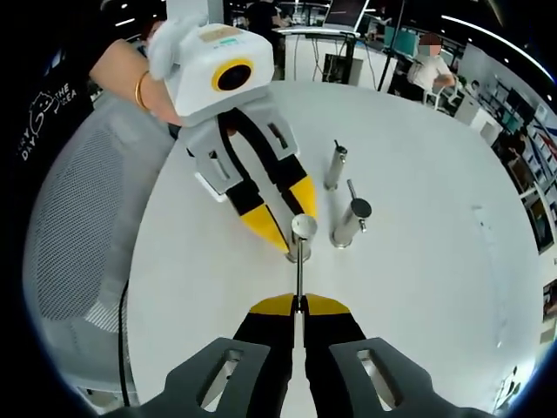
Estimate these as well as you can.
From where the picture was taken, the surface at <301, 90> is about 39.4 centimetres away.
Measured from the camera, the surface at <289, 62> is 141.0 centimetres away.
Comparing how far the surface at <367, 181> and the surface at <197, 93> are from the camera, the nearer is the surface at <197, 93>.
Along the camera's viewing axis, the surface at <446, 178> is 26.1 centimetres out.
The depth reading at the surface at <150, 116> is 22.9 centimetres.
